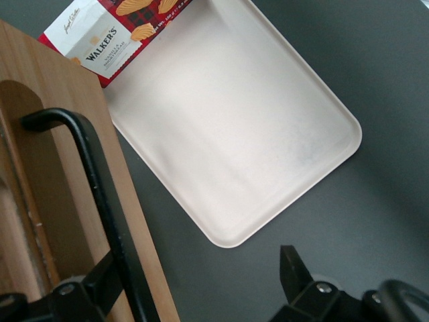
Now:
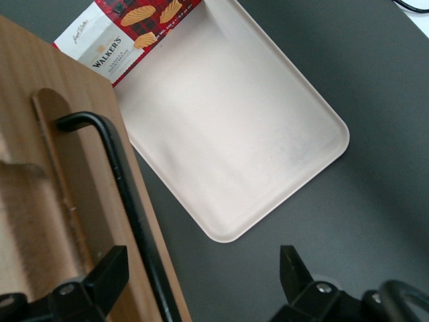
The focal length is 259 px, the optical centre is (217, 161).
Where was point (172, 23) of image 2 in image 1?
[172, 13]
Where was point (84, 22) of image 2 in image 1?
[76, 10]
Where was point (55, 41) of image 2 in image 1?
[44, 32]
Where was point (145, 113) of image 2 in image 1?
[143, 110]
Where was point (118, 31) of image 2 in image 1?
[114, 20]
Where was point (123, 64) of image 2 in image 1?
[119, 57]
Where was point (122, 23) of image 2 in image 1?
[117, 12]
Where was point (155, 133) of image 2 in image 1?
[153, 131]
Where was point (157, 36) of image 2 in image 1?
[155, 28]
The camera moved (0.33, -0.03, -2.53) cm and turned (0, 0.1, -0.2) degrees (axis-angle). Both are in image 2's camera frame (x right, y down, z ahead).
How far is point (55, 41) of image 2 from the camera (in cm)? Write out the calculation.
Same point in image 1: (44, 32)
Lens distortion: small
Without the rotation = (44, 32) rotated by (0, -0.1, 0.2) degrees = (44, 31)
Disparity in x = 44 - 55 = -11 px
Pixels from centre = 44 - 217 = -173 px
Depth = (focal length * move right - pixels from centre * move ahead) / disparity = (259 * 0.33 - (-173) * (-2.53)) / (-11) = (85.47 - 437.69) / (-11) = -352.22 / (-11) = 32.0 cm
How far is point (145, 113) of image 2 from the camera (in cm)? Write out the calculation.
Same point in image 1: (143, 110)
Lens distortion: small
Without the rotation = (143, 110) rotated by (0, -0.1, 0.2) degrees = (143, 110)
Disparity in y = 110 - 113 = -3 px, too small to triangulate
Estimated depth ~ 42.1 cm
